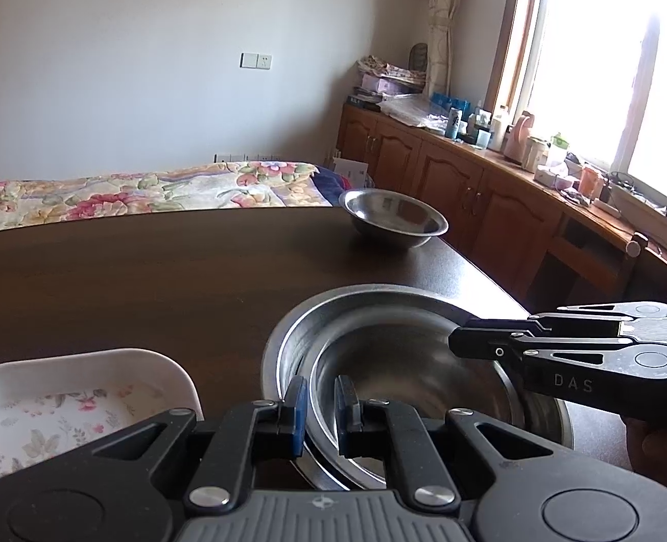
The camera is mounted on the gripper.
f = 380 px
Which sits in front relative to the camera, the spot at pixel (518, 86) or the spot at pixel (73, 338)?
Answer: Between the spot at pixel (73, 338) and the spot at pixel (518, 86), the nearer to the camera turns out to be the spot at pixel (73, 338).
how far away is the spot at pixel (180, 174) from the camera in this shot
(Unit: feet)
Answer: The estimated depth of the spot at pixel (180, 174) from the camera is 4.1 ft.
Using depth, how far is the spot at pixel (180, 174) from the spot at pixel (618, 142) (feet)?
Answer: The actual distance between the spot at pixel (180, 174) and the spot at pixel (618, 142) is close to 5.8 ft.
